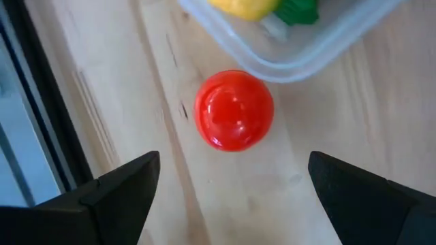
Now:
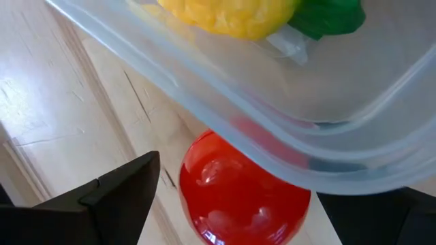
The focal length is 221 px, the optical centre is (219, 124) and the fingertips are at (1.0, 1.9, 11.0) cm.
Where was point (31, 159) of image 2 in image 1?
[88, 84]
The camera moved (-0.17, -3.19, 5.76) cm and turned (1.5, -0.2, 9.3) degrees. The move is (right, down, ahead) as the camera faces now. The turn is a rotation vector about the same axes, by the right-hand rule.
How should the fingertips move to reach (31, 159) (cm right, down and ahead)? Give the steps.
Match in image 1: (88, 84)
Lens distortion: small
Without the rotation = (88, 84) rotated by (-1.5, 0.2, -9.3) degrees = (85, 111)
Shift in x = 85 − 31 = 54 px
Pixels from centre = 85 − 219 = -134 px
Depth = (focal length × move right − pixels from centre × move ahead) ÷ shift = (221 × (-0.17) − (-134) × 5.76) ÷ 54 = (-37.57 − (-771.84)) ÷ 54 = 734.27 ÷ 54 = 13.6 cm
Right of the camera = (x − centre x) × depth ÷ focal length = (31 − 219) × 13.6 ÷ 221 = -11.6 cm
Down from the camera = (y − centre y) × depth ÷ focal length = (159 − 124) × 13.6 ÷ 221 = 2.2 cm
From the fingertips = (right, down, depth) − fingertips = (-11.6, 2.2, 13.6) − (1.0, 1.9, 11.0) = (-12.6, 0.3, 2.6) cm
Would closing now pinch that exact spot? no
